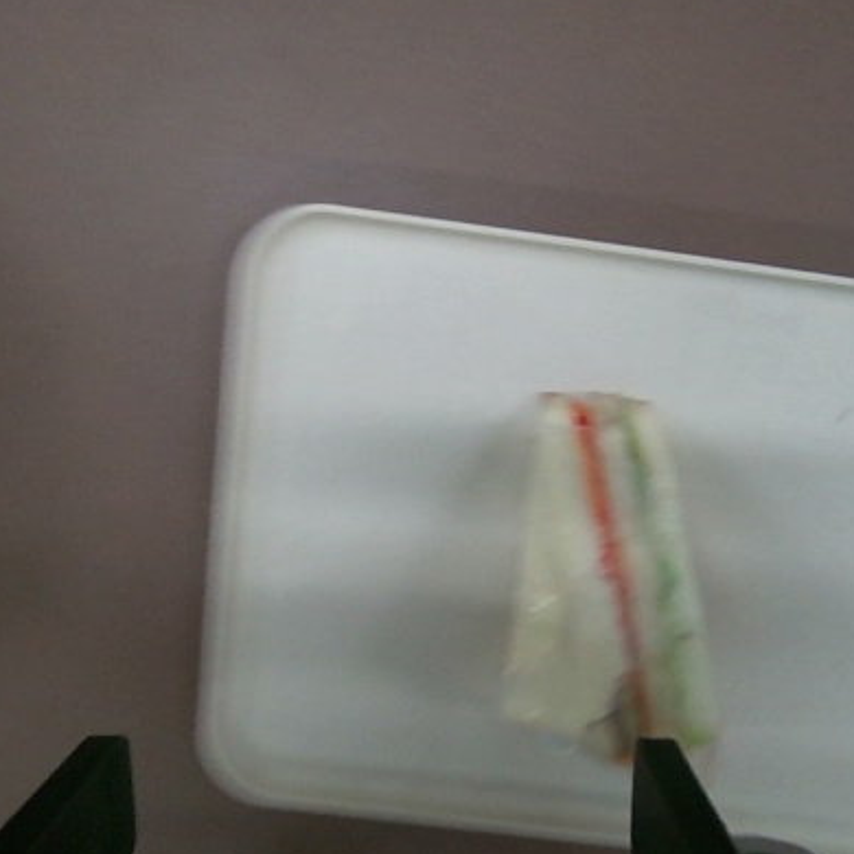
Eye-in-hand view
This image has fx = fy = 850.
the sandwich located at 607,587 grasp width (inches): 3.1
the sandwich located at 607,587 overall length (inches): 6.6
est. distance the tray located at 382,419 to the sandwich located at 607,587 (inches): 4.8
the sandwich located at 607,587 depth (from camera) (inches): 14.7
